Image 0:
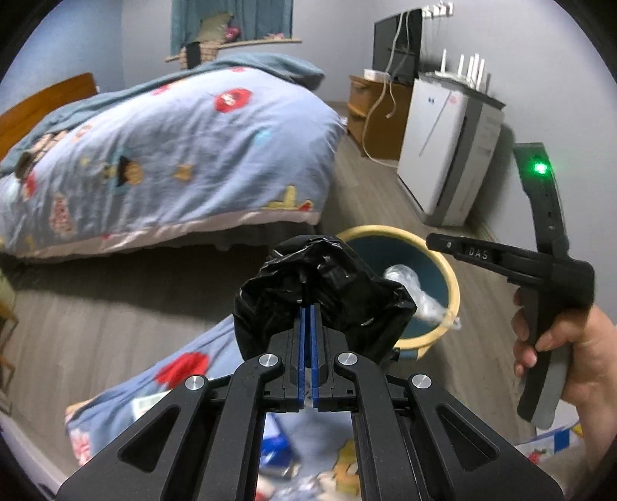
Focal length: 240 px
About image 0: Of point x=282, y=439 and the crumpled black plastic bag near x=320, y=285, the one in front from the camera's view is the crumpled black plastic bag near x=320, y=285.
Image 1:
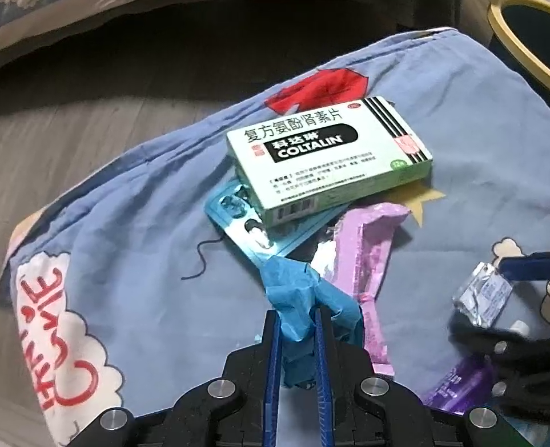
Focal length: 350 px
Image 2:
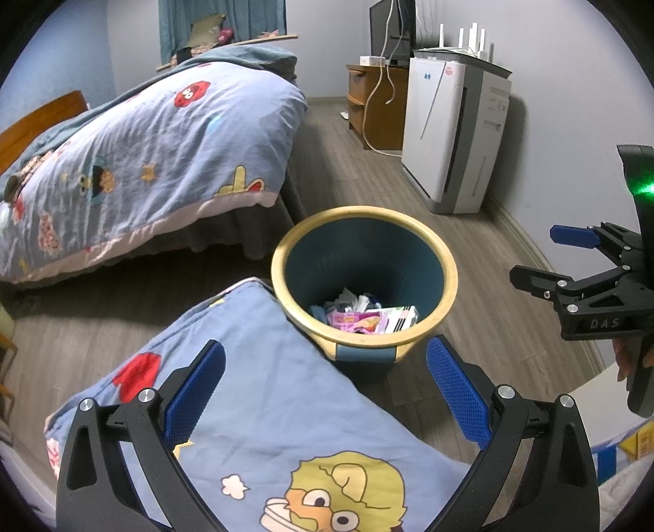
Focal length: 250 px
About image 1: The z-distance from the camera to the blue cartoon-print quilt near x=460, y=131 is 10 inches.
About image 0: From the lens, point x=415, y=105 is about 32 inches away.
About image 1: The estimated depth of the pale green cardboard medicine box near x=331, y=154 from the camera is 9 inches.
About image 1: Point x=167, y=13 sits 30 inches from the camera.
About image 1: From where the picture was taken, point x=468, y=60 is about 11 inches away.
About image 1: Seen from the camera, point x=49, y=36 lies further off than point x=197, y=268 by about 14 inches.
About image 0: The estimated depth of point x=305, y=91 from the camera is 16 inches.
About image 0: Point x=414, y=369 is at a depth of 20 inches.
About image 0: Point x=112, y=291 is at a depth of 24 inches.
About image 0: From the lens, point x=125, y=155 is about 15 inches away.
